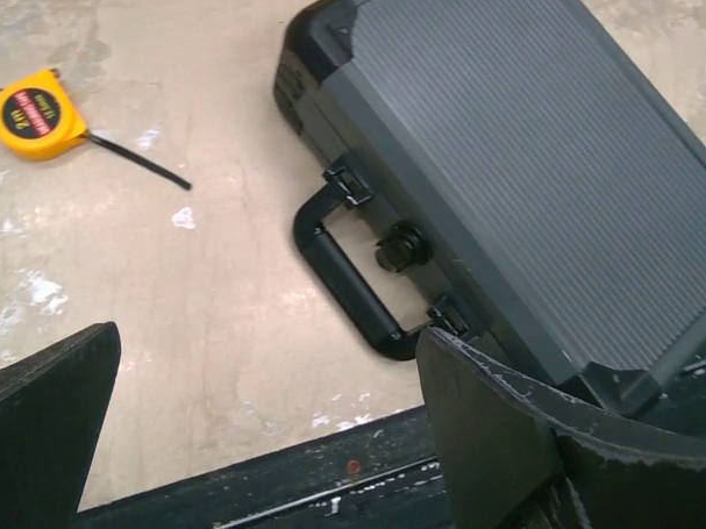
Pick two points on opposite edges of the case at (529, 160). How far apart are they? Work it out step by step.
Actual span ≈ 26.7 cm
Endpoints: (350, 316), (636, 68)
Span in pixels = √((636 − 350)² + (316 − 68)²) = 379 px
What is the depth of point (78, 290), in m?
0.354
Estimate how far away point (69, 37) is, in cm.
39.4
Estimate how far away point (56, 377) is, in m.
0.108
